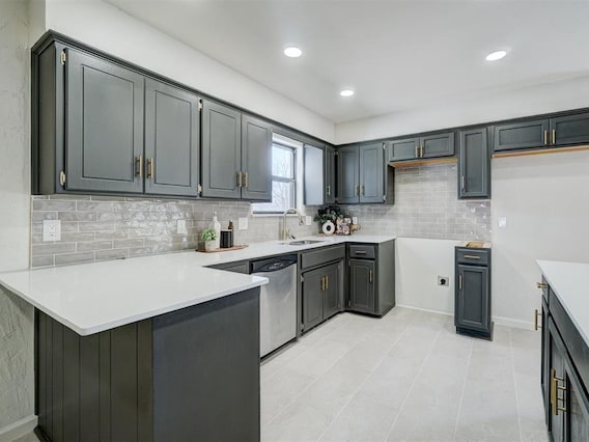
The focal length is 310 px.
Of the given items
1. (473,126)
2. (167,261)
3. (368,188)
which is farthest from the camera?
(368,188)

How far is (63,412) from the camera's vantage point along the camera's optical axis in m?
1.67

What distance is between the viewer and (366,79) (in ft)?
10.3

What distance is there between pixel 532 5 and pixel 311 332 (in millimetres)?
3180

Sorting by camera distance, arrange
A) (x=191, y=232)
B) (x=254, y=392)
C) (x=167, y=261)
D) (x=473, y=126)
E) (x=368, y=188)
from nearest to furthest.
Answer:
1. (x=254, y=392)
2. (x=167, y=261)
3. (x=191, y=232)
4. (x=473, y=126)
5. (x=368, y=188)

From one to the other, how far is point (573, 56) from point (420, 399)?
10.1 ft

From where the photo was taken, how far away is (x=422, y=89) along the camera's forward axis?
337 cm

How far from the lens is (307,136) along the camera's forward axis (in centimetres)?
398

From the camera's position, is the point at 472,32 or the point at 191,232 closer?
the point at 472,32

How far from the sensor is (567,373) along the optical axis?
3.86 feet

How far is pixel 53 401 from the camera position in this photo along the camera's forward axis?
1.79 m

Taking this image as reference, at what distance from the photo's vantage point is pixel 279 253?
2797 millimetres

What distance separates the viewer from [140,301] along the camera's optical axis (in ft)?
4.02

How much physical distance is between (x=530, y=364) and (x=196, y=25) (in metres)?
3.75

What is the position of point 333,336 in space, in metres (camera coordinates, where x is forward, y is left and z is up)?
(3.18, -0.40, -1.17)

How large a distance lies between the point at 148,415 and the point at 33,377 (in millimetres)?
1382

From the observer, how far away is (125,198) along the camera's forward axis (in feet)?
7.78

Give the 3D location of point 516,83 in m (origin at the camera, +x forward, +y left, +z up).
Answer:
(3.15, -2.29, 1.42)

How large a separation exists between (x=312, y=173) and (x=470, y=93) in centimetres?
210

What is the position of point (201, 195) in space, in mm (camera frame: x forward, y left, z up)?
(2587, 750, 206)

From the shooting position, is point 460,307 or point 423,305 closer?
point 460,307

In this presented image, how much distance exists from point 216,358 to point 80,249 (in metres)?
1.38

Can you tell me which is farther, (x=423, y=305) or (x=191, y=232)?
(x=423, y=305)
